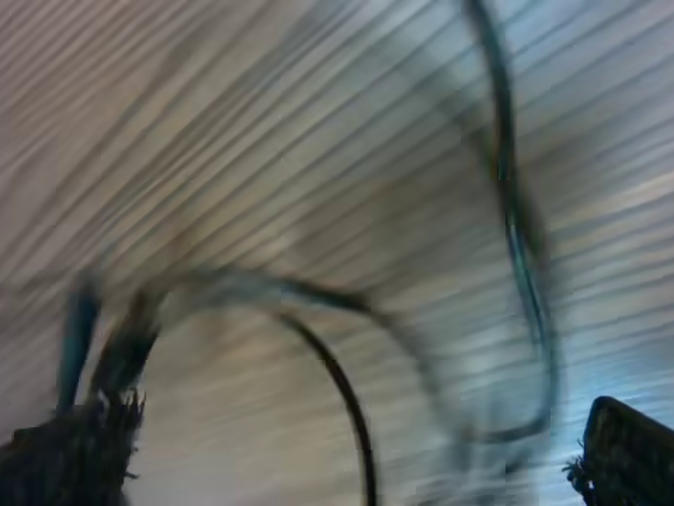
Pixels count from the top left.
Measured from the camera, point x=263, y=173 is 182 mm away.
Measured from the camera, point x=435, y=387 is 183 mm away.
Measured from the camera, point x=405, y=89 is 156 mm away.
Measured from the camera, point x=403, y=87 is 156 mm away.
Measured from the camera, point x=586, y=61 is 136 mm away.
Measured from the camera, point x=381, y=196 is 169 mm away.
